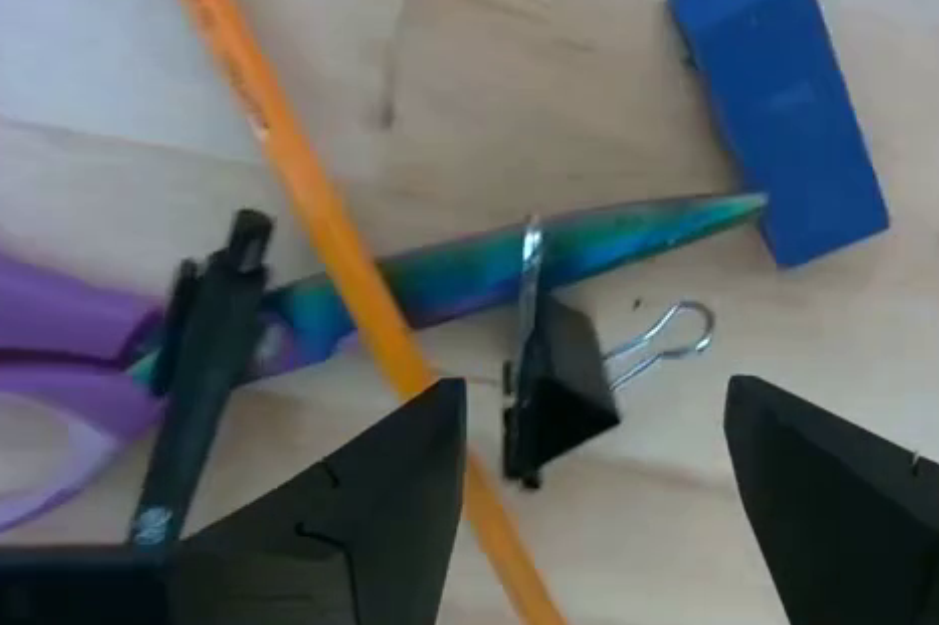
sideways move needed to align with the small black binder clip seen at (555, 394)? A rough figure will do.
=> left by 0.01 metres
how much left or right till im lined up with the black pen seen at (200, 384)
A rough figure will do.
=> left by 0.07 metres
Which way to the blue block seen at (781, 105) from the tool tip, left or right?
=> right
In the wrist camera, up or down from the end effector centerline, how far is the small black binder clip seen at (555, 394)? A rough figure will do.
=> up by 0.01 metres
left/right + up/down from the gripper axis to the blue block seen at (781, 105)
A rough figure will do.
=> right by 0.03 metres; up by 0.05 metres
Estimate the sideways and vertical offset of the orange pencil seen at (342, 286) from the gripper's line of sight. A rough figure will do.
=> left by 0.04 metres; up by 0.02 metres
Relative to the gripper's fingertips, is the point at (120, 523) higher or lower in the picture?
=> lower
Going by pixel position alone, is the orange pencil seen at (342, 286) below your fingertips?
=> no
